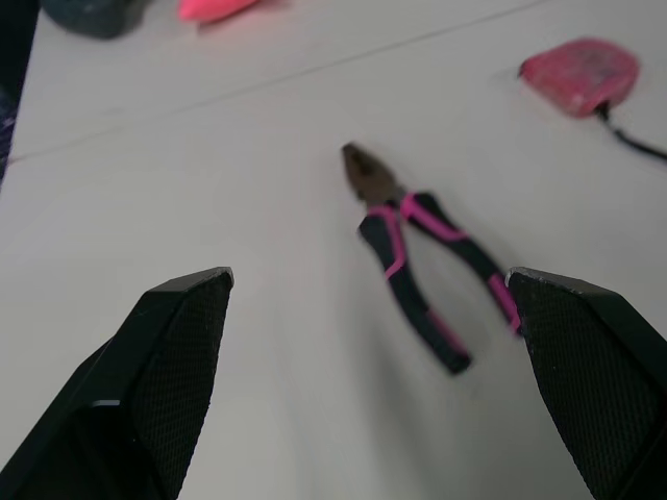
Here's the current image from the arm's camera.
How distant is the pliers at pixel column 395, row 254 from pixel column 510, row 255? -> 6.0 cm
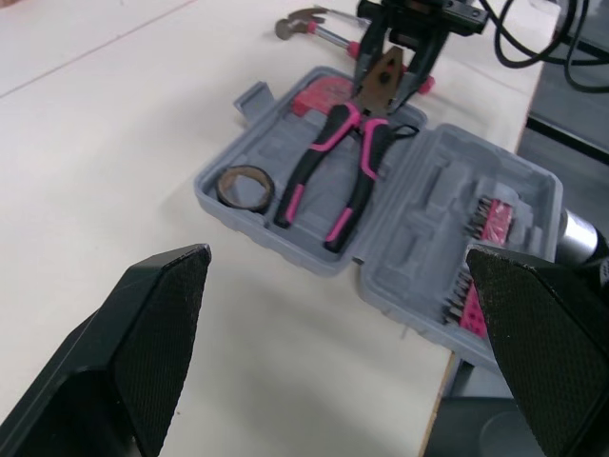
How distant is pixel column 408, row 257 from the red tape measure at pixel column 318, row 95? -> 17.0 cm
